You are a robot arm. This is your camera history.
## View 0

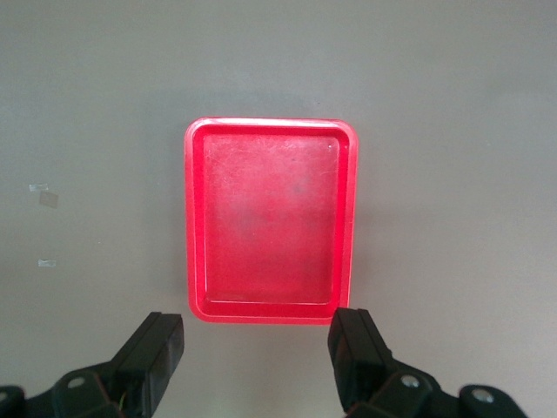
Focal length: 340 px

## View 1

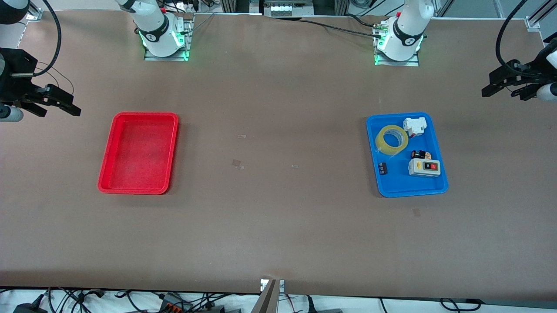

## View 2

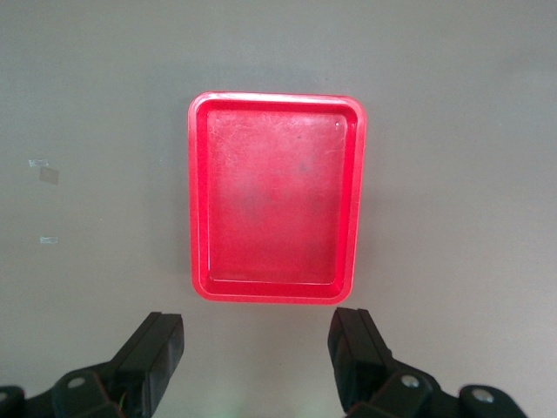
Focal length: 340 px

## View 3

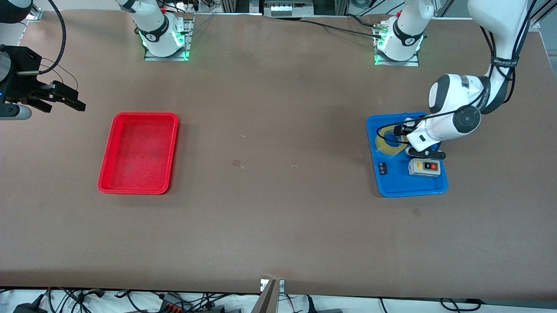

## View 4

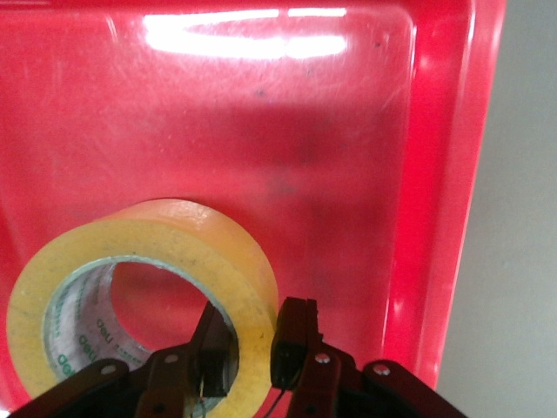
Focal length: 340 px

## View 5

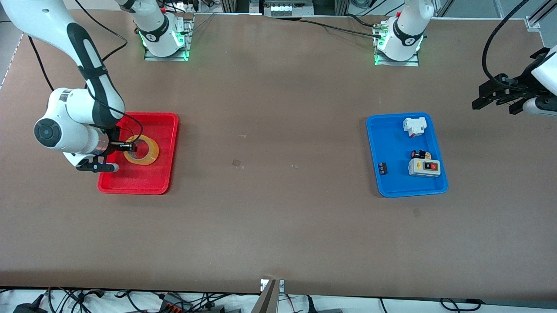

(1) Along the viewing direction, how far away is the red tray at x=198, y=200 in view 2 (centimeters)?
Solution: 53.1 cm
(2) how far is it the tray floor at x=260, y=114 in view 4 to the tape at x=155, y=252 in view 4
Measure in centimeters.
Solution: 8.5 cm
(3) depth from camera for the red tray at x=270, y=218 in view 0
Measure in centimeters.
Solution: 56.0 cm
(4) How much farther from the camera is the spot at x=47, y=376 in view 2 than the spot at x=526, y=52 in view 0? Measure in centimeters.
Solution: 12.0 cm
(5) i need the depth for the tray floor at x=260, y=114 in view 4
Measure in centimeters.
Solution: 16.8 cm
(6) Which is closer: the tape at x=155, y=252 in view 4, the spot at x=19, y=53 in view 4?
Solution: the tape at x=155, y=252 in view 4
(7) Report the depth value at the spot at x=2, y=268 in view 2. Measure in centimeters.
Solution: 58.5 cm
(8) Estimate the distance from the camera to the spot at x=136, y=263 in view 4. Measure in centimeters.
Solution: 19.5 cm
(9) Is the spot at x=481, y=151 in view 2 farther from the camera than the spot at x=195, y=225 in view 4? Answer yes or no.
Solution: yes
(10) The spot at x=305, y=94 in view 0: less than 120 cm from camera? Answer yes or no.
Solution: yes
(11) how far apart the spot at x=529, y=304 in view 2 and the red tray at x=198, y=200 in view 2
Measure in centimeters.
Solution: 60.1 cm
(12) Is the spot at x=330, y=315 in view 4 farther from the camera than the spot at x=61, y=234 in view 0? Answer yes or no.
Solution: no
